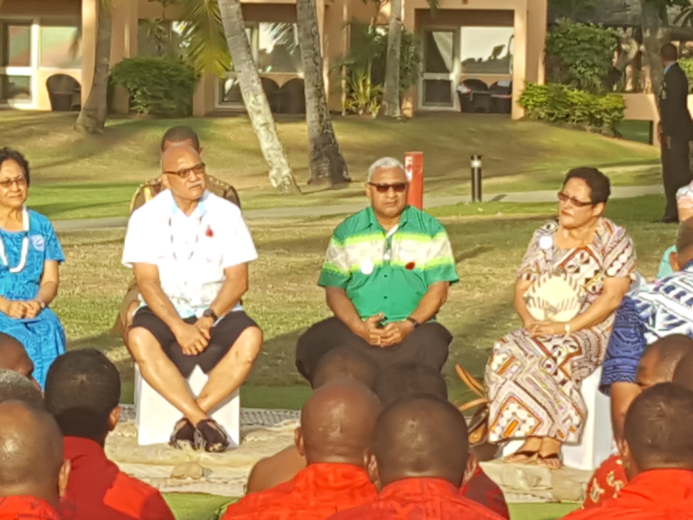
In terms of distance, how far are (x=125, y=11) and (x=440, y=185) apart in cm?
1330

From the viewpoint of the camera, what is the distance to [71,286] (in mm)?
15745

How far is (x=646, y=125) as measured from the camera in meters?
49.5

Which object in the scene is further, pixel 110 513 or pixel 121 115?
pixel 121 115

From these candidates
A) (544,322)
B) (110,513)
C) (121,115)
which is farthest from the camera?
(121,115)

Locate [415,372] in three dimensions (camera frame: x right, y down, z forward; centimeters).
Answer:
(23, 37, 613)

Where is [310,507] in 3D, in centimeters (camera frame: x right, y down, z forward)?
(-9, 63, 472)

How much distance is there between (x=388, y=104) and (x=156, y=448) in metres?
32.6

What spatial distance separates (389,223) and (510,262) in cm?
835

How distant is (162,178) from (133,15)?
33.0 metres

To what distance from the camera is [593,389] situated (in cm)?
881

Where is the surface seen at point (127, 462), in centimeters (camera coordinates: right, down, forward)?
(-105, 97, 886)

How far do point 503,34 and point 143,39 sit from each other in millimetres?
9010

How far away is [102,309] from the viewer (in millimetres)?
14444

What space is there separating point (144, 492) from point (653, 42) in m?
32.2

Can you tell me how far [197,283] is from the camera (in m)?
9.38

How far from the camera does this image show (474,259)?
58.9 feet

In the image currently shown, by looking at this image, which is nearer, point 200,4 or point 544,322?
point 544,322

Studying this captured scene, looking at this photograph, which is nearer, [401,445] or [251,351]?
[401,445]

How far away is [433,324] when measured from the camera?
366 inches

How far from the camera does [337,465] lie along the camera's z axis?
15.6 feet

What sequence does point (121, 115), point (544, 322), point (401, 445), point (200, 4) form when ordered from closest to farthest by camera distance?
point (401, 445), point (544, 322), point (200, 4), point (121, 115)

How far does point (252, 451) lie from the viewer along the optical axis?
9.08 meters
